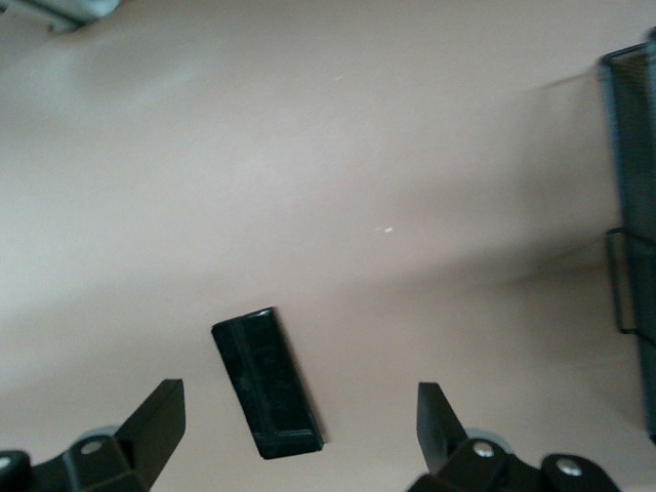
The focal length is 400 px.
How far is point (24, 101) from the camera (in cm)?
40.1
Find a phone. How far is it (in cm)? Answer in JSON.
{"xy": [268, 383], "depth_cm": 40.7}
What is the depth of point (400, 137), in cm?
34.0
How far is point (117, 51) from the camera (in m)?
0.372
